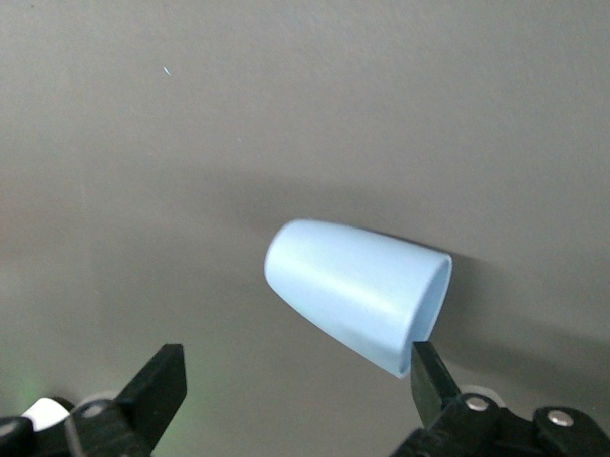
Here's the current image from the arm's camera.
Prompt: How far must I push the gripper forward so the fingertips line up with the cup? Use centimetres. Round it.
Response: Approximately 5 centimetres.

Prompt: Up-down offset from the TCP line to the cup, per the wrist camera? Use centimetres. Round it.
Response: Up 2 centimetres.

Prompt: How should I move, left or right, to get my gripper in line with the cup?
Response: Right.

